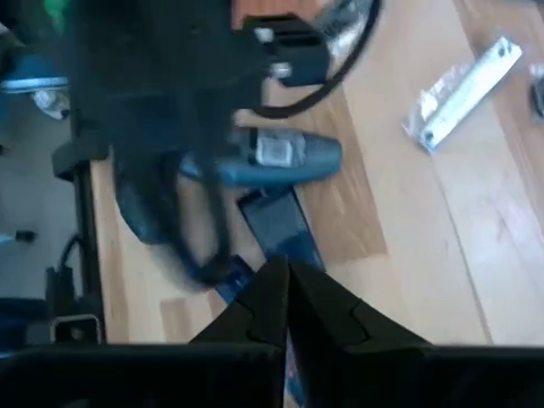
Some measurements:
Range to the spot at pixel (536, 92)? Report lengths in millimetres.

238 mm.

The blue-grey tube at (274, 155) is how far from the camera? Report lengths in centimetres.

25 cm.

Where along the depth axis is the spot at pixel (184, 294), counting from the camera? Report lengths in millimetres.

282 mm.

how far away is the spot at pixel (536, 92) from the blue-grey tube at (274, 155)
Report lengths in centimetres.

17 cm.

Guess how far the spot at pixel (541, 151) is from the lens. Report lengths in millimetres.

234 mm.

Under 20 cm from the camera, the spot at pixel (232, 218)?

No.

